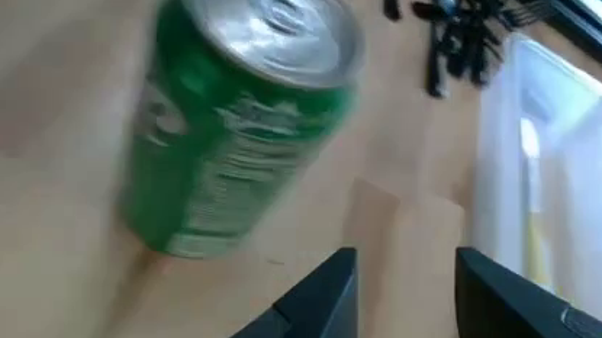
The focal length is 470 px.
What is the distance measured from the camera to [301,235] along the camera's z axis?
25.0 centimetres

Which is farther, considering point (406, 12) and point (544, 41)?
point (544, 41)

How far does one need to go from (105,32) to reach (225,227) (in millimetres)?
144

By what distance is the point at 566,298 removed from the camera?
301 millimetres

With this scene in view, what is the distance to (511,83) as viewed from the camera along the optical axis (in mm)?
326

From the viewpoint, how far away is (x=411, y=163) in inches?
12.36

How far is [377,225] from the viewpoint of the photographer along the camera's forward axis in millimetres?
274

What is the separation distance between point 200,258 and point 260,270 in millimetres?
28

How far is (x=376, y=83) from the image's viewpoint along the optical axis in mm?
342

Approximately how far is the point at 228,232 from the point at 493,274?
0.126m

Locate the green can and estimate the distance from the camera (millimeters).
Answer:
[238,116], 132 millimeters

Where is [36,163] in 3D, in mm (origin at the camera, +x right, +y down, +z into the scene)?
(-111, -2, 217)

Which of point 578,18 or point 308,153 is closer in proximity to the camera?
point 308,153

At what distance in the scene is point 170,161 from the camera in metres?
0.157

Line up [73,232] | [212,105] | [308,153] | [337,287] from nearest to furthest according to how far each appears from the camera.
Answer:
[337,287], [212,105], [308,153], [73,232]

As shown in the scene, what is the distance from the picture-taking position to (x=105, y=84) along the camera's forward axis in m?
0.250

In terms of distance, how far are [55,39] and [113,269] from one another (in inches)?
4.83

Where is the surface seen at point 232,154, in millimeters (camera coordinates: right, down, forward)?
(-20, -4, 143)
